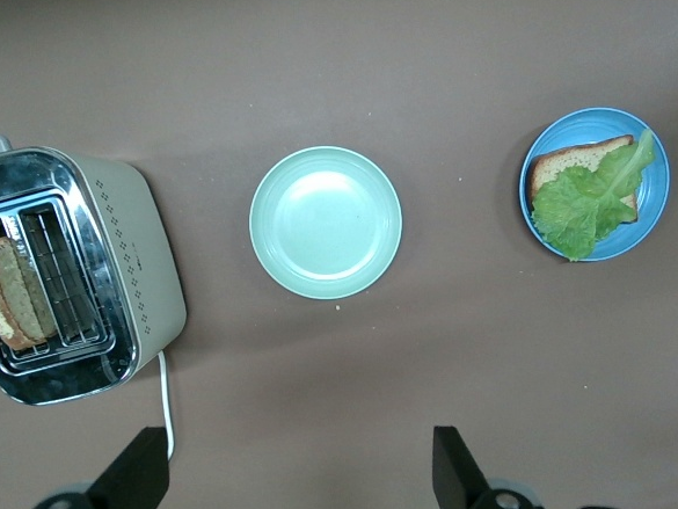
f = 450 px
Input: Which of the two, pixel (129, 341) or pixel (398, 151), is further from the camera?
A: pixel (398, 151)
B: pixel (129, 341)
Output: A: pixel (398, 151)
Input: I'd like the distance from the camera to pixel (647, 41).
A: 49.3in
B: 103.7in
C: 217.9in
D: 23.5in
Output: D: 23.5in
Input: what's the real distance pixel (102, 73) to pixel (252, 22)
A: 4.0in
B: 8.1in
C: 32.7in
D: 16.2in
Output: B: 8.1in
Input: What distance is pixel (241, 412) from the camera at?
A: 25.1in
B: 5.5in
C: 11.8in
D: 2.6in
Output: A: 25.1in
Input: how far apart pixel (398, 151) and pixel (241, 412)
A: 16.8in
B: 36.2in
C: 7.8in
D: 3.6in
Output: A: 16.8in
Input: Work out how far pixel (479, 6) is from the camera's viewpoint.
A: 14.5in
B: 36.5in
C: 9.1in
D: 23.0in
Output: D: 23.0in
